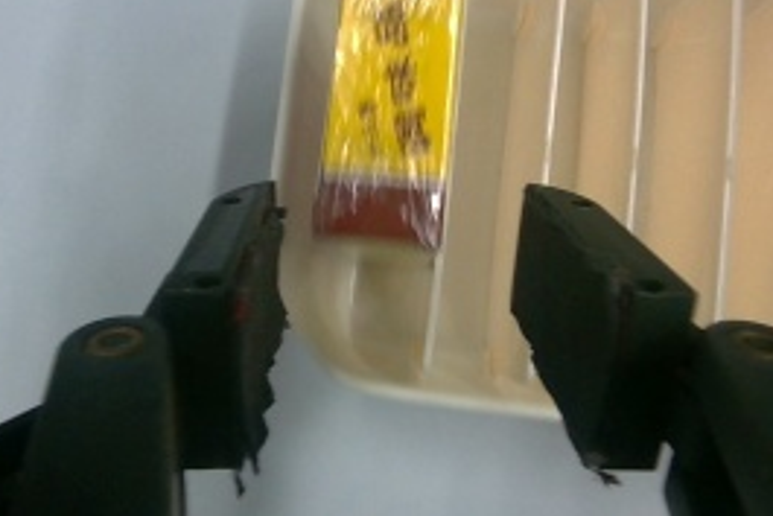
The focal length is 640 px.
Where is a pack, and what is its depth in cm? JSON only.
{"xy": [392, 86], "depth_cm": 11.7}
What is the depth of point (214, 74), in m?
0.251
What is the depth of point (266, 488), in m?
0.232
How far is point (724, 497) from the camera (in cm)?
6.4
